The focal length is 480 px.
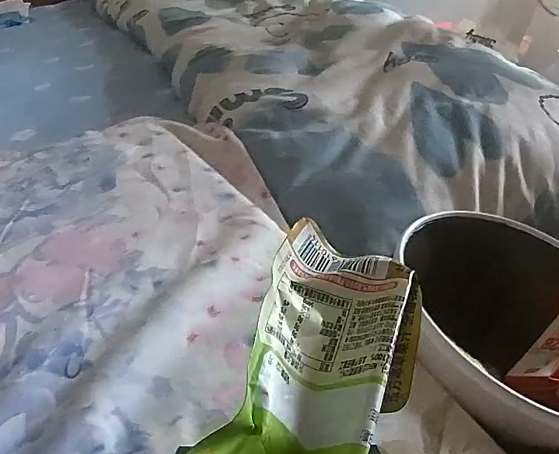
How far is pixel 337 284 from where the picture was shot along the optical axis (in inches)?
5.68

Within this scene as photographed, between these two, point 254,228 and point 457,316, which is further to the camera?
point 457,316

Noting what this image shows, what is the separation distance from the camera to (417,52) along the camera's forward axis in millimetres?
694

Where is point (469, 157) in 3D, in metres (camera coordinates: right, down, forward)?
(0.185, -0.075, 0.447)

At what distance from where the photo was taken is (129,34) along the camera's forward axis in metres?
1.214

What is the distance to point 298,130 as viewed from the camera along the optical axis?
0.442 metres

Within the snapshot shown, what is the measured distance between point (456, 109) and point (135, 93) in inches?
21.63

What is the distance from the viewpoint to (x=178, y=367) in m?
0.215

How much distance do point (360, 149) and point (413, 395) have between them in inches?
10.36

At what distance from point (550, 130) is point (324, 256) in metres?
0.489

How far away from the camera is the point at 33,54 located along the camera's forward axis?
1.072 m

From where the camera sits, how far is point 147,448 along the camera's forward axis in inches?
6.97

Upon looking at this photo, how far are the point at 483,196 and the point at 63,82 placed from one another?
79.0cm

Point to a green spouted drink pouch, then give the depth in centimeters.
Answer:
(312, 441), 10.4 centimeters

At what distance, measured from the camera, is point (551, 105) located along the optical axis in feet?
1.852

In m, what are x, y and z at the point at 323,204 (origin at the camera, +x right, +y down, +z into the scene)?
(0.036, -0.019, 0.397)

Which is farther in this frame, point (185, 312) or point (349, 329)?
point (185, 312)

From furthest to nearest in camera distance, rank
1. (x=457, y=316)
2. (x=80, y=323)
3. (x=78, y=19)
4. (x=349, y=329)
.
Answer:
(x=78, y=19) → (x=457, y=316) → (x=80, y=323) → (x=349, y=329)
